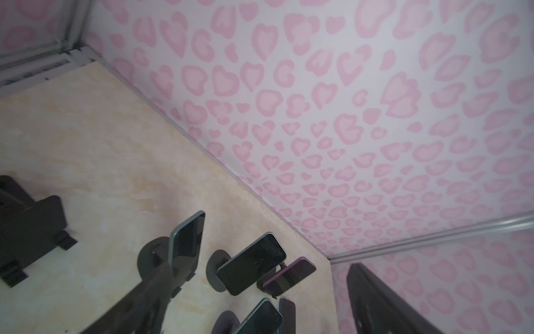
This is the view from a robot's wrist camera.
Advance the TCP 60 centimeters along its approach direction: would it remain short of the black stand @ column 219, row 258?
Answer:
No.
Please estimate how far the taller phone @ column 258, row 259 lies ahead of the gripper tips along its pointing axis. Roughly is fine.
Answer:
About 22 centimeters.
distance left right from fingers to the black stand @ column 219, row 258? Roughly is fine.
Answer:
10 centimeters to the left.
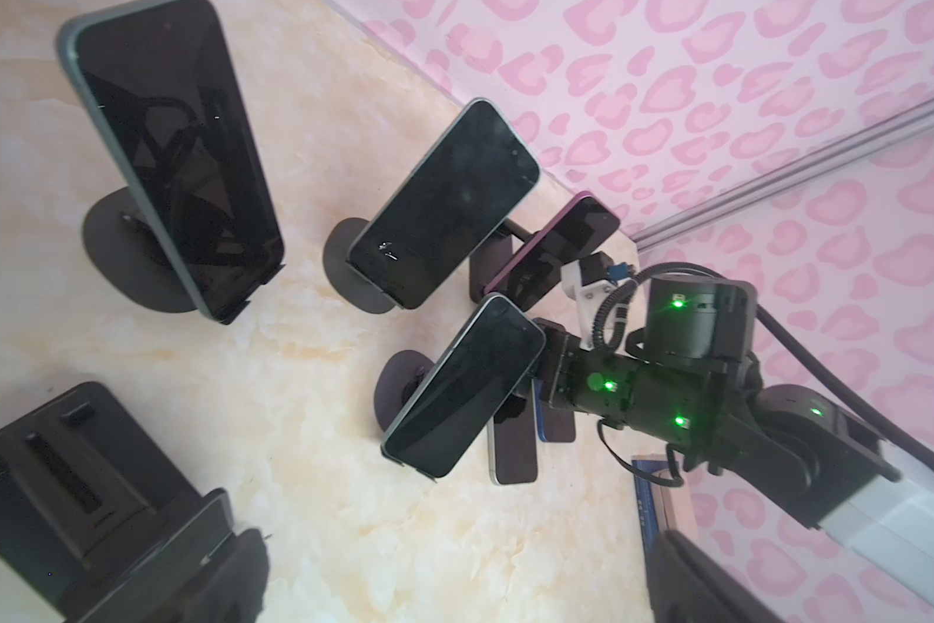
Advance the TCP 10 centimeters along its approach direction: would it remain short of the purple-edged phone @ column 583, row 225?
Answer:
Yes.
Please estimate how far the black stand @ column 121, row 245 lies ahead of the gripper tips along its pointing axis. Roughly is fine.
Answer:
About 18 centimeters.
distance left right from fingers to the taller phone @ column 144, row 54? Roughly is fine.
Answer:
12 centimeters to the left.
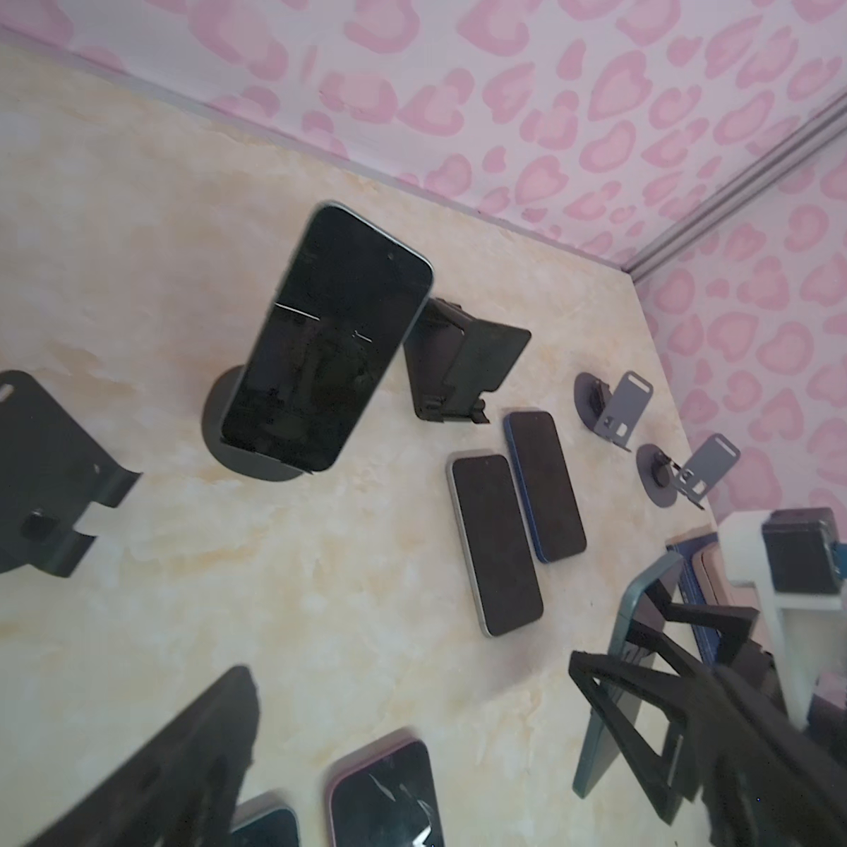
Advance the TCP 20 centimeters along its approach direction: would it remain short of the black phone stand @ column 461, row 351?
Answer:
Yes.
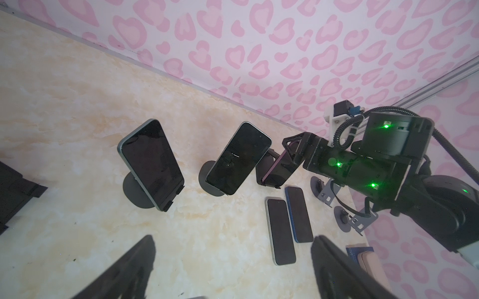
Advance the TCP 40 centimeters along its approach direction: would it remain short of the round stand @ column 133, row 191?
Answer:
No.
